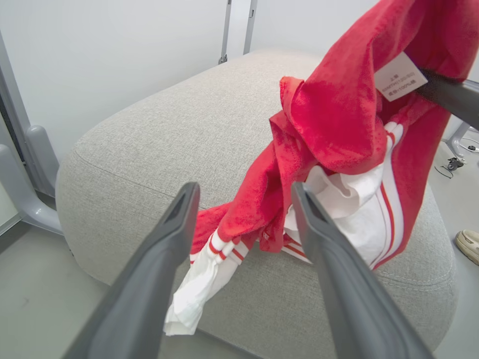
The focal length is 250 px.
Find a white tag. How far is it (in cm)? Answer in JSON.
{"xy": [396, 77], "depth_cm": 15.4}
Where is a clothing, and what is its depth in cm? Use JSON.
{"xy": [334, 119], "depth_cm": 14.8}
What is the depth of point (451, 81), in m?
0.157
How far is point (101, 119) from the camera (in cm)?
67.5
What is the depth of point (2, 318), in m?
0.418
